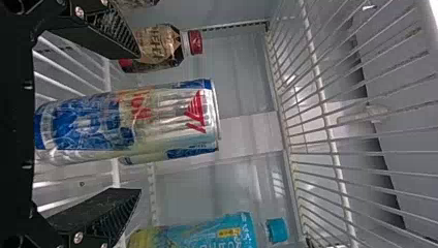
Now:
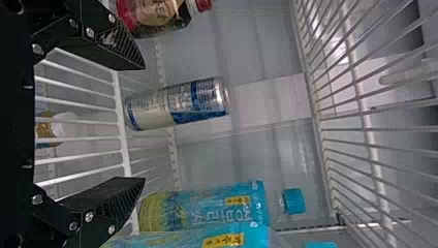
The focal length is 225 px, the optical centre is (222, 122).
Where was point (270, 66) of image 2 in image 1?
[246, 103]
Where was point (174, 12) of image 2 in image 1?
[170, 54]
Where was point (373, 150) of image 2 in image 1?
[342, 184]
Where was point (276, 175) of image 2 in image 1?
[252, 204]
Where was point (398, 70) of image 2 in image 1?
[351, 113]
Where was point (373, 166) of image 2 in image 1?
[342, 198]
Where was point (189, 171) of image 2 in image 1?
[167, 202]
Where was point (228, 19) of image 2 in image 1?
[210, 58]
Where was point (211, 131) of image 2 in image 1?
[191, 162]
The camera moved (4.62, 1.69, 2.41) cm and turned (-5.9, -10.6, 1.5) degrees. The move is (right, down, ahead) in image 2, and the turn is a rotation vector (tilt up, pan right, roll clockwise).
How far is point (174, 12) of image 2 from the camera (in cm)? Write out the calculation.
Same point in image 1: (170, 54)
Lens distortion: small
Without the rotation = (170, 54) rotated by (5.9, 10.6, -1.5) degrees = (209, 31)
Disparity in x = 209 − 174 = 35 px
Pixels from centre = 209 − 222 = -13 px
Depth = (focal length × move right − pixels from centre × move ahead) ÷ disparity = (225 × 4.62 − (-13) × 2.41) ÷ 35 = (1039.5 − (-31.33)) ÷ 35 = 1070.83 ÷ 35 = 30.6 cm
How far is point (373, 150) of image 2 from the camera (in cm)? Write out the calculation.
Same point in image 1: (342, 184)
Lens distortion: small
Without the rotation = (342, 184) rotated by (5.9, 10.6, -1.5) degrees = (400, 162)
Disparity in x = 400 − 373 = 27 px
Pixels from centre = 400 − 222 = 178 px
Depth = (focal length × move right − pixels from centre × move ahead) ÷ disparity = (225 × 4.62 − 178 × 2.41) ÷ 27 = (1039.5 − 428.98) ÷ 27 = 610.52 ÷ 27 = 22.6 cm
